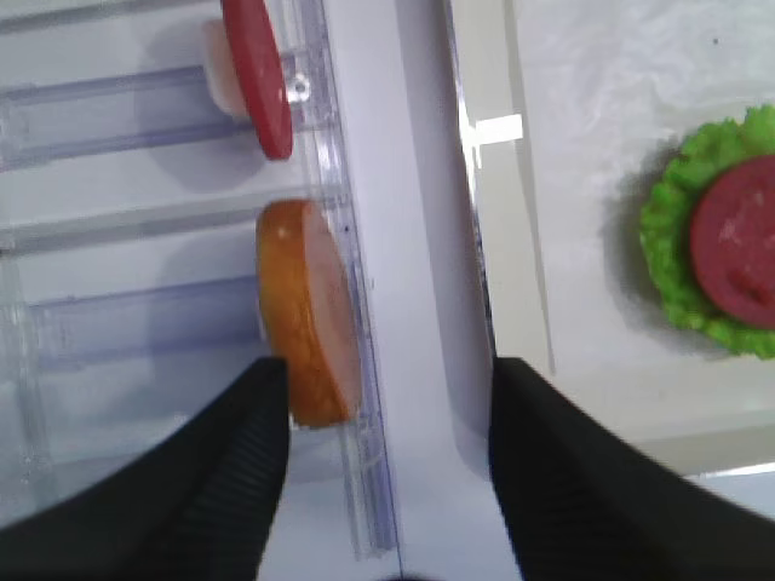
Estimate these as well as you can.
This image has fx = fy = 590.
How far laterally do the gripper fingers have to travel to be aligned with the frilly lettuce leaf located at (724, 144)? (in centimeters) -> Looks like 15.2 cm right.
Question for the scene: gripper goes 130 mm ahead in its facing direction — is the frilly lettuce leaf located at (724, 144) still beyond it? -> Yes
